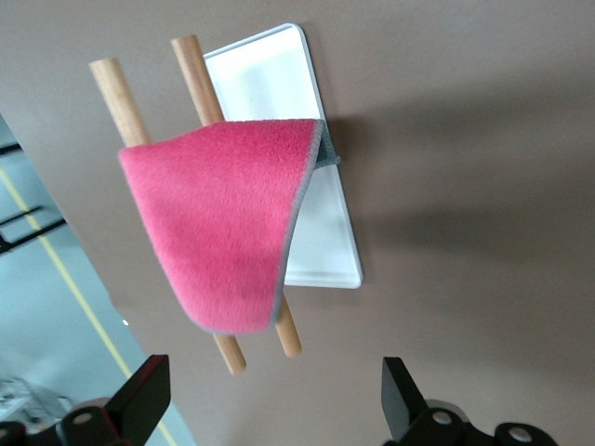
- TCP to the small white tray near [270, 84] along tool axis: 15.7 cm
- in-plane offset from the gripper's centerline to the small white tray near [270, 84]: 1.6 cm left and 17.1 cm up
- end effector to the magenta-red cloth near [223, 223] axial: 7.9 cm
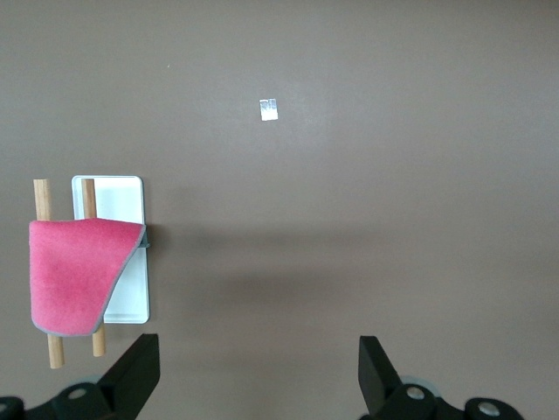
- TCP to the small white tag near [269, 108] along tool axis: 37.2 cm
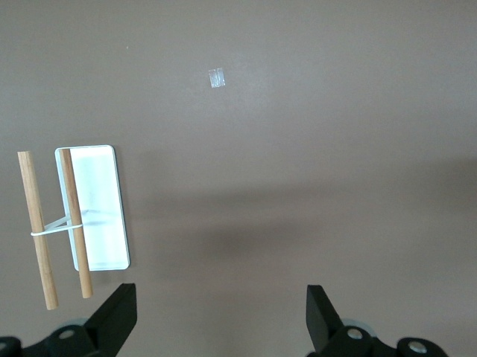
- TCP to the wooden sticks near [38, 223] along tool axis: 24.5 cm
